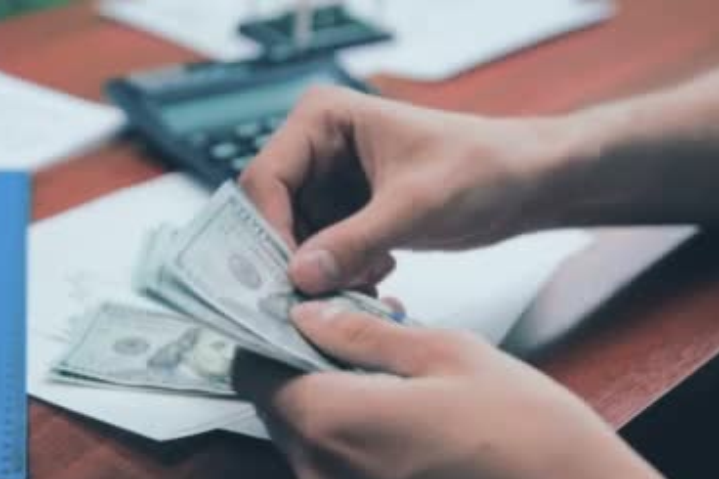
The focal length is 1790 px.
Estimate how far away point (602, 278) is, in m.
0.825
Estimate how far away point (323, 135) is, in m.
0.794
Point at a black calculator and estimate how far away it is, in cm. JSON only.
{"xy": [219, 108], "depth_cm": 94.3}
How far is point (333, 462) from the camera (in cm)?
65.6
